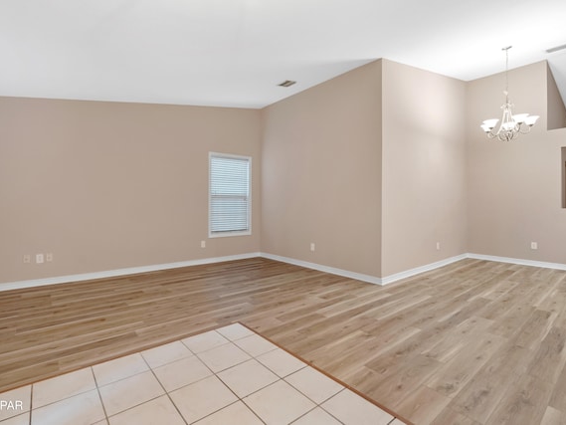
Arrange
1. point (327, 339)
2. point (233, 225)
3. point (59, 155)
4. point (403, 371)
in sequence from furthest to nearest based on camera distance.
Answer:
1. point (233, 225)
2. point (59, 155)
3. point (327, 339)
4. point (403, 371)

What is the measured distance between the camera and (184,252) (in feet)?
17.1

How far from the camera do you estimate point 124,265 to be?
15.2 feet

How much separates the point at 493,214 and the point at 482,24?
3.45 meters

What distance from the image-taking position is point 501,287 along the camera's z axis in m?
4.03

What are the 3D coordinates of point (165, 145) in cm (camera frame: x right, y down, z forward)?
(-202, -115, 498)

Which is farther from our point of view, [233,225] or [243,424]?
[233,225]

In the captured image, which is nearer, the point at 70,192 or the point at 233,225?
the point at 70,192

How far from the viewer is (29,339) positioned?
8.04ft

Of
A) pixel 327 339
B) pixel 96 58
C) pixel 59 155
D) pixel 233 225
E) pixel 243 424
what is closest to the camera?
pixel 243 424

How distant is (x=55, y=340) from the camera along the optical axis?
243 centimetres

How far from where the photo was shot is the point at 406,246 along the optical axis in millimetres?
4490

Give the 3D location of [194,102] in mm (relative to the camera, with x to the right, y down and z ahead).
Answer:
(-1549, -1923, 5070)

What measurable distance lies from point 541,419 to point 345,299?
6.55 ft

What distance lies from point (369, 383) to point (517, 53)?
5.06 metres

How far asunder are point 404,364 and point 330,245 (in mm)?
2714

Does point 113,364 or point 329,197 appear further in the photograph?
point 329,197

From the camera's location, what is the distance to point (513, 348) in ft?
7.91

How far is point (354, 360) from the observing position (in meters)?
2.18

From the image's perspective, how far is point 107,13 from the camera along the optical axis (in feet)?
8.12

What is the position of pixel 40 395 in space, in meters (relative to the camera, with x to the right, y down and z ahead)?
(-1.48, 1.11, 1.73)

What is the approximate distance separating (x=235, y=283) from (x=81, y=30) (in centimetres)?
333

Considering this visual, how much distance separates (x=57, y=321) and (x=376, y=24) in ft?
14.6
